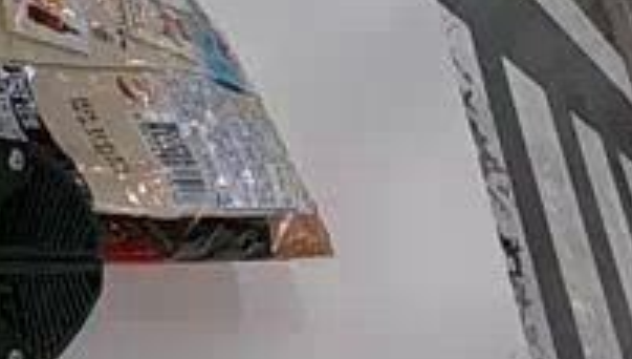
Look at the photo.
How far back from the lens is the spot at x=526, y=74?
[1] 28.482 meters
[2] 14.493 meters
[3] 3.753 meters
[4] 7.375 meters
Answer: 3
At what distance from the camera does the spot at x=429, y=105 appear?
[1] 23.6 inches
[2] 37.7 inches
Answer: 1
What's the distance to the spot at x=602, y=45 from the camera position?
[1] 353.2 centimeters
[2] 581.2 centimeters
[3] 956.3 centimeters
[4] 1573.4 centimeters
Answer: 2
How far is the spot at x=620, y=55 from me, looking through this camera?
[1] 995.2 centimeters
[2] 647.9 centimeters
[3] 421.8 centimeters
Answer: 2
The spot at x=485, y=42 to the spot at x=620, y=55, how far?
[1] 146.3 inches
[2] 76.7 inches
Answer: 1
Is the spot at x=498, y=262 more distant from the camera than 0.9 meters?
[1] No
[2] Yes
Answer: 1
